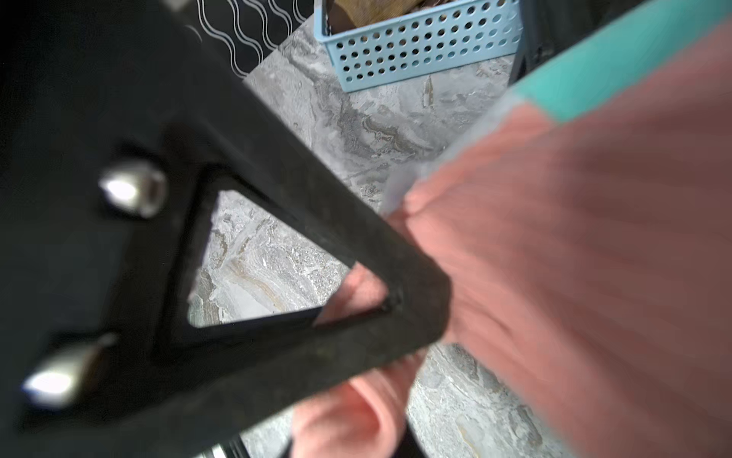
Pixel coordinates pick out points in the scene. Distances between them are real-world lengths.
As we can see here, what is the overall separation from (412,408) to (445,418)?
1.12 inches

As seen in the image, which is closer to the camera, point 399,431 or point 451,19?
point 399,431

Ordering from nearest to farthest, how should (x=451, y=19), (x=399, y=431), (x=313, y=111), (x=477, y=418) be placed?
(x=399, y=431) < (x=477, y=418) < (x=451, y=19) < (x=313, y=111)

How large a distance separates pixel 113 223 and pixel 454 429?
10.60 inches

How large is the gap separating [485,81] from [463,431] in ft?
1.192

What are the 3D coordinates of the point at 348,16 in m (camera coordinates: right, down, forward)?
(-0.008, -0.246, 0.324)

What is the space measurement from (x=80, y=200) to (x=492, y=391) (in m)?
0.277

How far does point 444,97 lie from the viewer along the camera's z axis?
33.6 centimetres

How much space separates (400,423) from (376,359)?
1.5 centimetres

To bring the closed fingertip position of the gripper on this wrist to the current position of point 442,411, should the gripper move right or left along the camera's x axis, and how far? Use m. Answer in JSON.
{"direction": "right", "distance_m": 0.076}

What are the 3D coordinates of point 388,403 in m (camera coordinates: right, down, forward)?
(0.008, 0.042, 0.065)

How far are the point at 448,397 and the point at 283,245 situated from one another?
23.0 cm

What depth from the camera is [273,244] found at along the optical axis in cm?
32.7

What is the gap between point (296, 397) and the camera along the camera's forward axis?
0.175ft

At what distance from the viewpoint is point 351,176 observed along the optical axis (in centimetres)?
33.5

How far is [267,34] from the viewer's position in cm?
50.7

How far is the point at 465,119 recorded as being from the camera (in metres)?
0.317

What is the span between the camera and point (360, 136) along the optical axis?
0.354 metres

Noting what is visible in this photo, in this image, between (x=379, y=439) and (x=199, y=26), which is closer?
(x=379, y=439)

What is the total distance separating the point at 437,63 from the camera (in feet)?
1.126

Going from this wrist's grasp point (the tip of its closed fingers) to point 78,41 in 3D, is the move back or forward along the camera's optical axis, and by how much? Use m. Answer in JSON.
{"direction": "back", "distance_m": 0.060}

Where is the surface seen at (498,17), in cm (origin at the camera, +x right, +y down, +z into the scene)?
(16.6, -22.4, 29.6)

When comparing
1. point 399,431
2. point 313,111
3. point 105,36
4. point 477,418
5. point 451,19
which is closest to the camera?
point 105,36

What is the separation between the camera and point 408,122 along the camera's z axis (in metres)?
0.335

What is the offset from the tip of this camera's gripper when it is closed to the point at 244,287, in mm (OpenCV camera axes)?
(-137, 21, 220)

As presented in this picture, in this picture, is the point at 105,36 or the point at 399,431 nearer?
the point at 105,36

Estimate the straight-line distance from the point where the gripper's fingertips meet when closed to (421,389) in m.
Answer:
0.173
